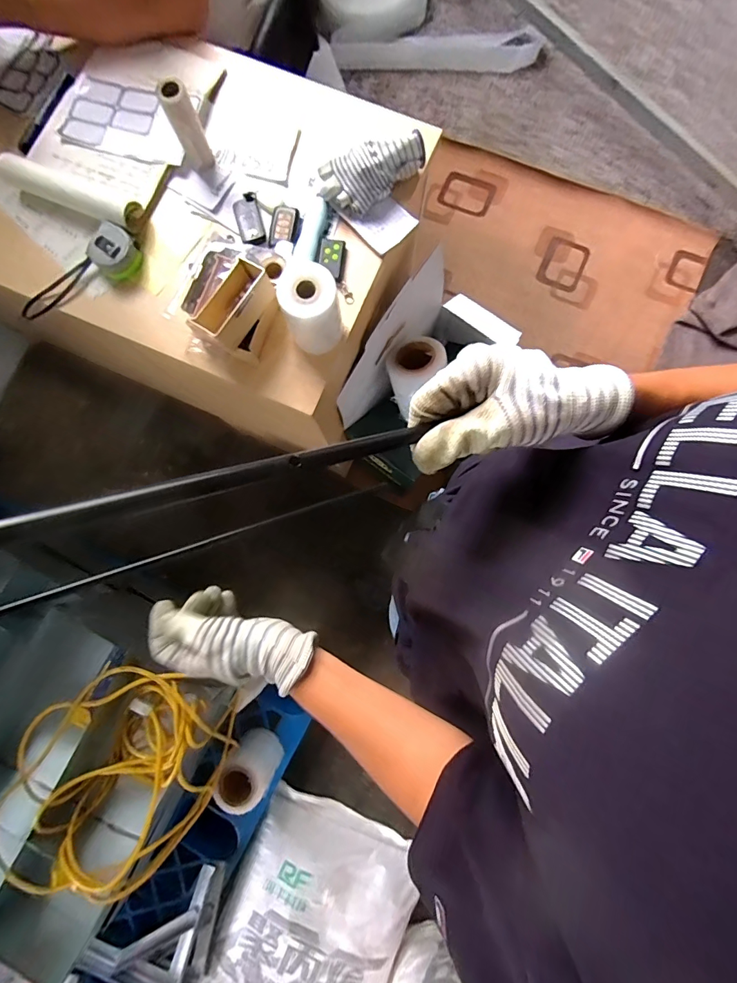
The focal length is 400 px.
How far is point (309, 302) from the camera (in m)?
0.505
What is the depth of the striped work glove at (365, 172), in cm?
58.8
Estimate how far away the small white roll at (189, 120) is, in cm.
57.4
